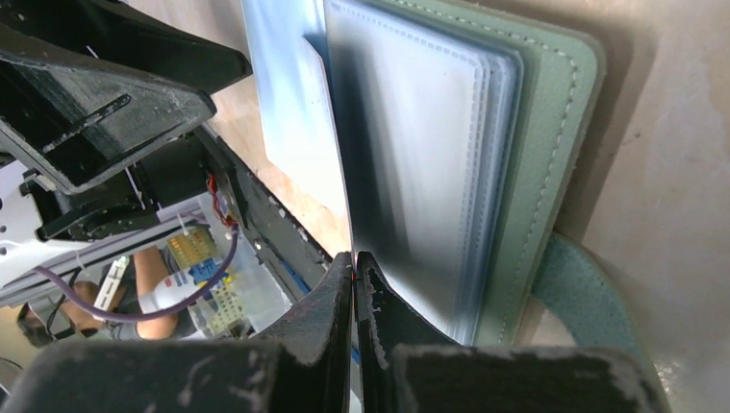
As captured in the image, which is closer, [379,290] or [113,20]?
[379,290]

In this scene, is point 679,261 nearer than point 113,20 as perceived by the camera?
Yes

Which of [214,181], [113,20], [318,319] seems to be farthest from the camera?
[214,181]

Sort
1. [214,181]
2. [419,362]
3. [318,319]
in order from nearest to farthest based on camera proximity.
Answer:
[419,362] → [318,319] → [214,181]

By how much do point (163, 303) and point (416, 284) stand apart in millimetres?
738

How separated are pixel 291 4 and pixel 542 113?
3.95 inches

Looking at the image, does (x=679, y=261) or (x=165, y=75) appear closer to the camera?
(x=679, y=261)

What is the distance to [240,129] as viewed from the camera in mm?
301

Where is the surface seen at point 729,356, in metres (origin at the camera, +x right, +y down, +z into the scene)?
(0.060, 0.025, 0.068)

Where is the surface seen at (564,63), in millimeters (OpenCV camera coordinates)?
(31, -22, 64)

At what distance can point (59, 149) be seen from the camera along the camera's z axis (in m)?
0.188

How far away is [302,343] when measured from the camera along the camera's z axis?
0.240ft

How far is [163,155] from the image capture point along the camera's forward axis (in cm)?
40.6

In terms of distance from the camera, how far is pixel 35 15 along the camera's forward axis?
0.667 feet

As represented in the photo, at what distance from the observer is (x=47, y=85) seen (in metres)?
0.179

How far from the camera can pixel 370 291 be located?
0.104 m

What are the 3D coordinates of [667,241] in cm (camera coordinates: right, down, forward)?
(5.1, 0.6, 6.9)

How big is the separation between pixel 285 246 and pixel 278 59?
7.07 inches

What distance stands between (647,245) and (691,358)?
23mm

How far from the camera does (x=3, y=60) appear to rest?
17.2 centimetres

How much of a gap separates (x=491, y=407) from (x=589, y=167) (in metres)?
0.059

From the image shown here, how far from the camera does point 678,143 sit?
0.061 metres

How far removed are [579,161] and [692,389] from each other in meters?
0.047
